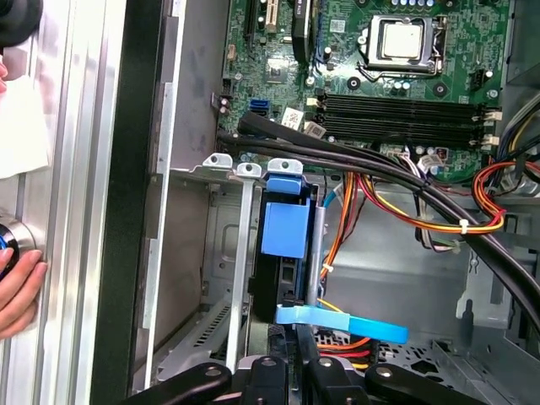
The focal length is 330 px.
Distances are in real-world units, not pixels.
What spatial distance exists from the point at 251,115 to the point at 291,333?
6.20 inches

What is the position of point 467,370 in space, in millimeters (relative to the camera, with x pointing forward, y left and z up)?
(264, -158, -132)

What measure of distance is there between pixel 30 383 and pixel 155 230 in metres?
0.322

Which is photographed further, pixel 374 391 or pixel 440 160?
pixel 440 160

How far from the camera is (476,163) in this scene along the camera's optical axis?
289mm

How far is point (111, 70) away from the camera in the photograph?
0.344m

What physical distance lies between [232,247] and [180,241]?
0.264ft

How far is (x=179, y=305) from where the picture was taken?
0.836 feet

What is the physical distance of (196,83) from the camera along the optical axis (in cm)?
25.0

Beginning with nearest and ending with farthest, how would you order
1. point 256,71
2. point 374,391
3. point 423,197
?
point 374,391 → point 423,197 → point 256,71

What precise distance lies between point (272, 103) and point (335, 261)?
160 mm

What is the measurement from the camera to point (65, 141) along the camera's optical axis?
0.347m

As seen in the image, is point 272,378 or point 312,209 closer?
point 272,378

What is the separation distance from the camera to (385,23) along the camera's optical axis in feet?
0.964

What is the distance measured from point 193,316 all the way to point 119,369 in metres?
0.131

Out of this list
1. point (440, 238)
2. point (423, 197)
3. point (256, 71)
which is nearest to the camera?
point (423, 197)

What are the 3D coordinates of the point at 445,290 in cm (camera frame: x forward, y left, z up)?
(30.9, -16.4, -7.8)

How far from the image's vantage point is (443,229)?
0.214 meters

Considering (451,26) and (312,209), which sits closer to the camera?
(312,209)

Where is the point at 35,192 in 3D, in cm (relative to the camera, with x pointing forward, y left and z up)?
(35.3, 25.1, 1.5)

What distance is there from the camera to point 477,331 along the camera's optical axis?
0.289m

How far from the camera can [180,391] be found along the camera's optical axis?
92mm

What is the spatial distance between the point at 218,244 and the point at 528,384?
26.1 cm
